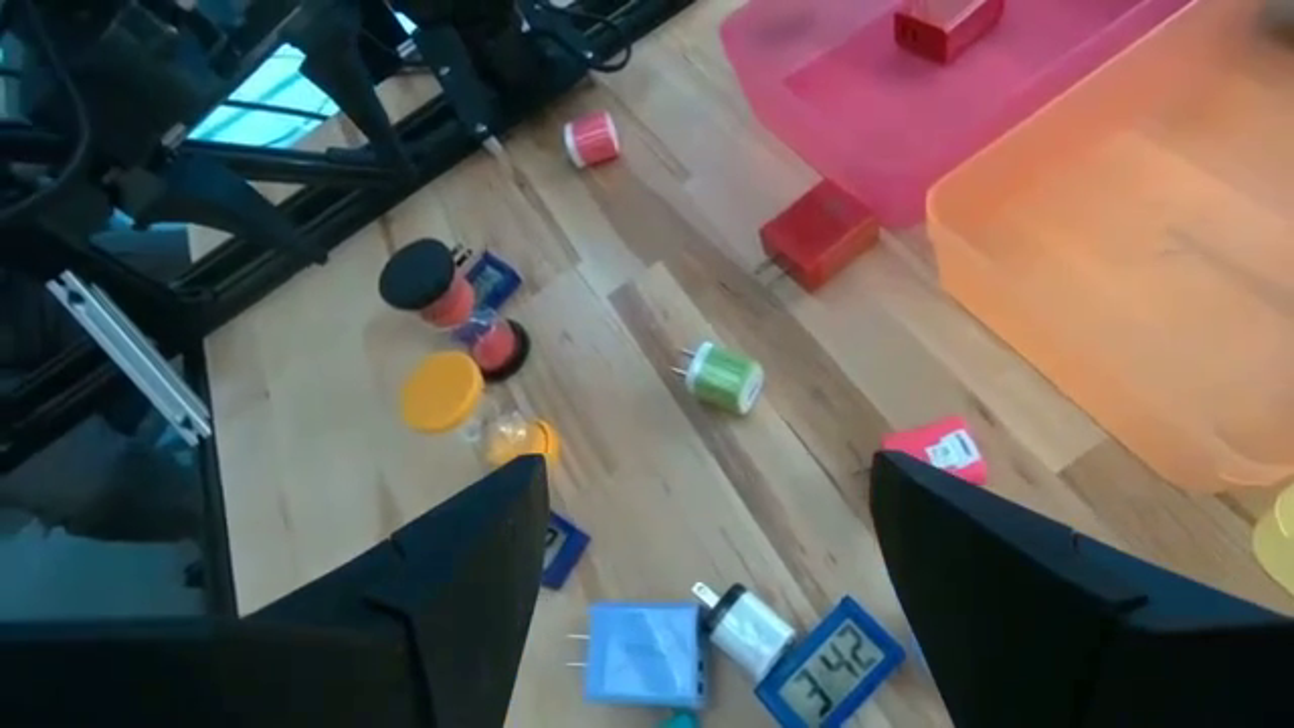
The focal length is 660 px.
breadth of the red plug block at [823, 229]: 59 mm.
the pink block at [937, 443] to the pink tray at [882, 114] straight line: 252 mm.
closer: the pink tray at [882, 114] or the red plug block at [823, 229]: The red plug block.
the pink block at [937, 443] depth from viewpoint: 303 mm.
